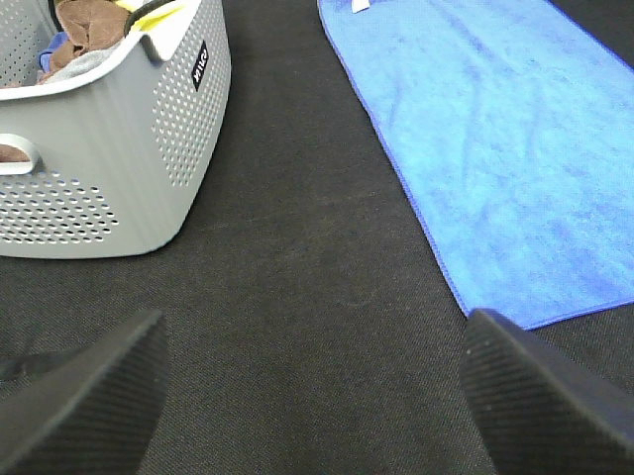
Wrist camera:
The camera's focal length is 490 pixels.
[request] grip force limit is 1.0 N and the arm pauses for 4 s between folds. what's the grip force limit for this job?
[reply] the grip force limit is 1.0 N.
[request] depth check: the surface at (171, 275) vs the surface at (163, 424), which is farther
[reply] surface at (171, 275)
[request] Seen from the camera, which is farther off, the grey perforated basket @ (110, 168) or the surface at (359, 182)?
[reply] surface at (359, 182)
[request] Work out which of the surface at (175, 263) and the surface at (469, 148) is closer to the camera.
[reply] surface at (175, 263)
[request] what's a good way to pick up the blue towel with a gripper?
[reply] pinch it by a corner
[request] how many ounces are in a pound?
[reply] there are 16 ounces in a pound.
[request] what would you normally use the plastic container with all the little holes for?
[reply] it's normally used for holding laundry or storing household things.
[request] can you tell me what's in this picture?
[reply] a blue cloth lies flat on a black fabric surface, with a grey perforated basket of cloths at the upper left and two dark, blurry gripper fingers at the bottom.
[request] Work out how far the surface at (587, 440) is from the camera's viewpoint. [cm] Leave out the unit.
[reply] 7.1
